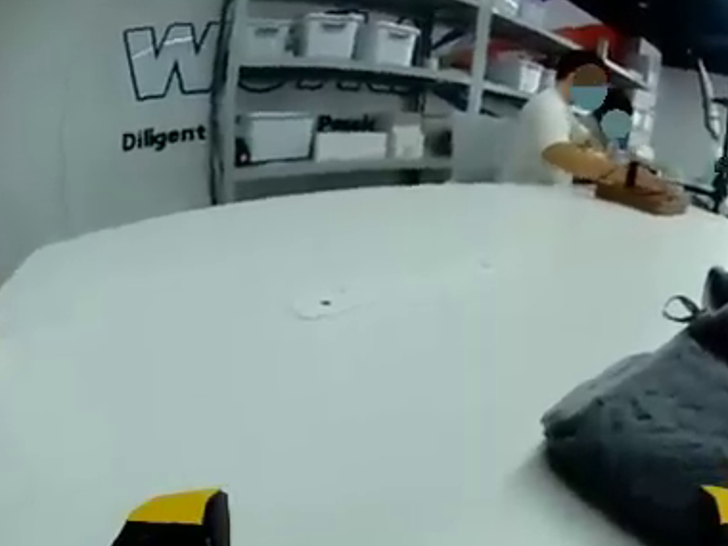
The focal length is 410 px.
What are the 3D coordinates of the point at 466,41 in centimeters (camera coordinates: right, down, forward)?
(71.0, -190.3, 284.5)

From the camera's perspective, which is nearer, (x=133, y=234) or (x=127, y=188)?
(x=133, y=234)

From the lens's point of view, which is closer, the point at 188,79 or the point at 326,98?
the point at 188,79

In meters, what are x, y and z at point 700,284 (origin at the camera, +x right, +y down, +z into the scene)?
(0.511, 0.004, 0.470)

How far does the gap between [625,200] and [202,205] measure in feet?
7.674

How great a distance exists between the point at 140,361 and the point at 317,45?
78.86 inches

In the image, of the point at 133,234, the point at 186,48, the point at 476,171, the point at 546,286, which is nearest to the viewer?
the point at 546,286

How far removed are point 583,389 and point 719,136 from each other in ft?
7.342

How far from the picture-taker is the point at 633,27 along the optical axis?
3789 mm

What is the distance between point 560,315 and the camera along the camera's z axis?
14.63 inches

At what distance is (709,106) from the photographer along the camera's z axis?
1.320m

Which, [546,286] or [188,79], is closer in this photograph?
[546,286]

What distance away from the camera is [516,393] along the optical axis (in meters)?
0.259

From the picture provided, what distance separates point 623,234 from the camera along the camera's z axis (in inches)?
29.06

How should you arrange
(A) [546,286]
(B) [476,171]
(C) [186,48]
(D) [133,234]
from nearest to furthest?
(A) [546,286]
(D) [133,234]
(B) [476,171]
(C) [186,48]

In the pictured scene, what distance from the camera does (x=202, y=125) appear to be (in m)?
2.298

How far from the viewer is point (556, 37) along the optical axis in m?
2.626

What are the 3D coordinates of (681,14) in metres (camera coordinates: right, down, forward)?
(3.421, -3.317, 2.991)

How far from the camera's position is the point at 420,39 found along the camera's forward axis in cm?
277.9

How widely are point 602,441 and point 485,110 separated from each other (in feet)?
11.110

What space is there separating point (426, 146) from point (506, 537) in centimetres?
290.5

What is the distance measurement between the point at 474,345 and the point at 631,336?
0.548 ft

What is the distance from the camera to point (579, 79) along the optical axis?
1.430m
